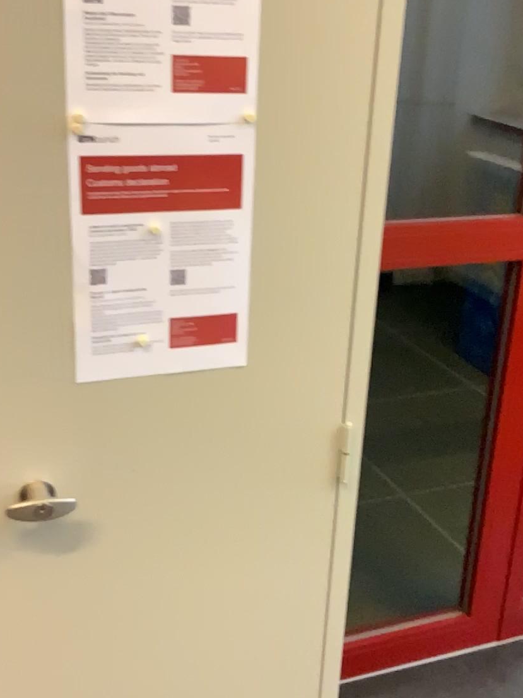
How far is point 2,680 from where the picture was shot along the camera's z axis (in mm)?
1303

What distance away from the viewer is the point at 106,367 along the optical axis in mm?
1194

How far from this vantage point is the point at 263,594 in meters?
1.41

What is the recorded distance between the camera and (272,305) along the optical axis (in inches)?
49.1

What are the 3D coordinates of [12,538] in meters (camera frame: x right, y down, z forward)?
(-0.30, 0.23, 1.23)

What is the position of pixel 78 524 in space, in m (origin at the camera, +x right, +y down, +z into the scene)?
(-0.22, 0.21, 1.26)

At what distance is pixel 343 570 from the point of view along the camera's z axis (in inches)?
56.7

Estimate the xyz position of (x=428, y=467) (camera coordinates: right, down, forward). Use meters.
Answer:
(0.57, 0.40, 3.41)

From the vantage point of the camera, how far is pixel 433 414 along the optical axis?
3.81 meters

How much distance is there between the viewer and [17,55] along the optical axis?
1034 mm

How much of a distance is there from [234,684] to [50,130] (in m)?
0.82

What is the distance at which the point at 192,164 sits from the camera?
114cm

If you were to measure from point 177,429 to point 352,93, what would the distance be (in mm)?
457

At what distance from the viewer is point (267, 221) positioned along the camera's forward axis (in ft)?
3.94
